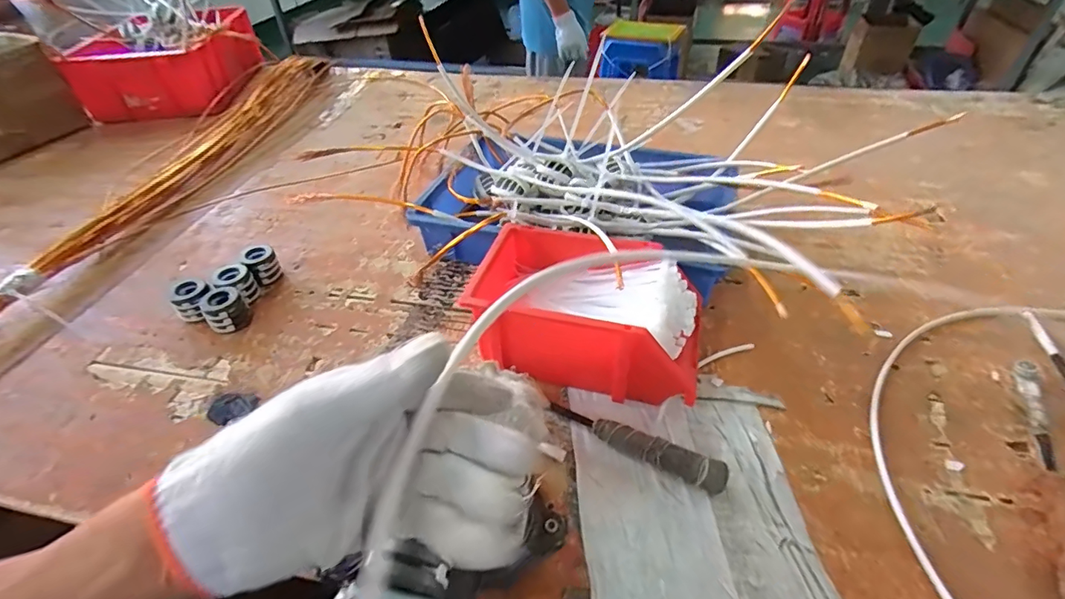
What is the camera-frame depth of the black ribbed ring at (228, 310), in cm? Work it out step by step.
Edges: (210, 290), (239, 330)
Physical size across the view: about 6.3 cm
Size in the image = sqrt((239 - 210)^2 + (330 - 290)^2) = 49 px
Focal length: about 500 px
Distance = focal length * physical size / size in the image = 500 * 6.3 / 49 = 64.3 cm
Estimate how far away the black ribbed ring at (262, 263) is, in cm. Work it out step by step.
Edges: (249, 247), (277, 281)
Physical size across the view: about 6.3 cm
Size in the image = sqrt((277 - 249)^2 + (281 - 247)^2) = 44 px
Distance = focal length * physical size / size in the image = 500 * 6.3 / 44 = 71.6 cm
